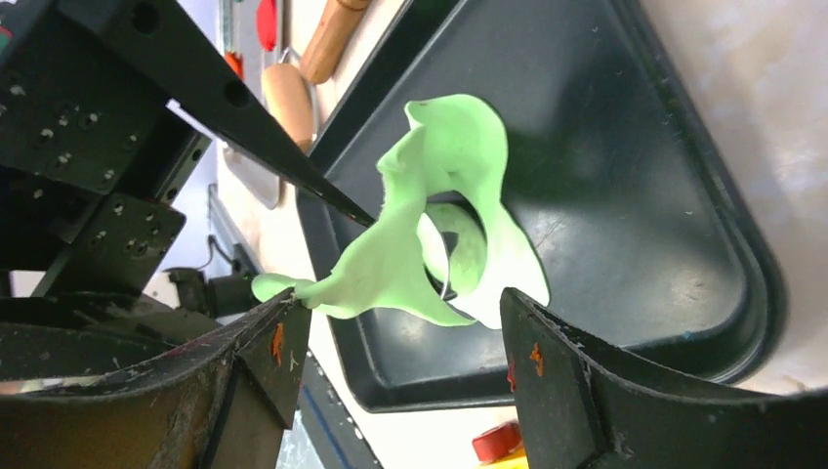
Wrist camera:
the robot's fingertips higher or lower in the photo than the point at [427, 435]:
higher
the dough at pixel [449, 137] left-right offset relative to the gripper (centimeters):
right by 2.7
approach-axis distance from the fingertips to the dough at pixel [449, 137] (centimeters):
14.2
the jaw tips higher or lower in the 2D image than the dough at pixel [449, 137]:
lower
